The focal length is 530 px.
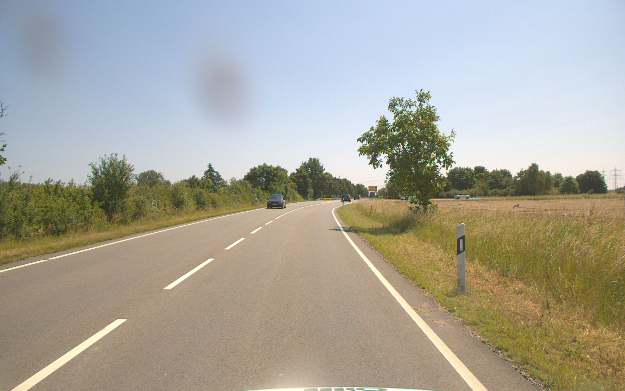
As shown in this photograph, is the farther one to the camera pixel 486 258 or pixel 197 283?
pixel 486 258

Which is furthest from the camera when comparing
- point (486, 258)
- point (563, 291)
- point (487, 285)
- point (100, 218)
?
point (100, 218)

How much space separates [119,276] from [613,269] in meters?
7.98

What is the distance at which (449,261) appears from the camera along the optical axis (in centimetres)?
1272

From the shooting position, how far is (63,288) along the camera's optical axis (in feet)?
27.4

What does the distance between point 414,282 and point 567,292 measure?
250 cm

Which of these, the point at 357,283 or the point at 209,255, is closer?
the point at 357,283

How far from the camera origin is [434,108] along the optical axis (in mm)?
24153

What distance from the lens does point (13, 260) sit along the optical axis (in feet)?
38.2

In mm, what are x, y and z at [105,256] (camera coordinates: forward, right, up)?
(12300, -4962, -1436)

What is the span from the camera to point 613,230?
8884 mm

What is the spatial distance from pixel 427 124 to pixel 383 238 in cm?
611

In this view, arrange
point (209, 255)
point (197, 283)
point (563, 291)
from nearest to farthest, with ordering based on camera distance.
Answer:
point (563, 291), point (197, 283), point (209, 255)

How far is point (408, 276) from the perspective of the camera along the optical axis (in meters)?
10.1

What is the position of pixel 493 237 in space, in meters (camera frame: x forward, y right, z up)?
(12.05, 4.03, -0.99)

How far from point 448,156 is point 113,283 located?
17.2 metres

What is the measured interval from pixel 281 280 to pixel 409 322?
3543 mm

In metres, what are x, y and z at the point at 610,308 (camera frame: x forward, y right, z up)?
(6.84, 3.81, -1.44)

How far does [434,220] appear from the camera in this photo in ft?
63.1

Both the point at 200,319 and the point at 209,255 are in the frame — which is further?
the point at 209,255

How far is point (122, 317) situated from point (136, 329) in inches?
23.6

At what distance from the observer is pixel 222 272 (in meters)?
10.2

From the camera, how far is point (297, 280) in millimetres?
9338
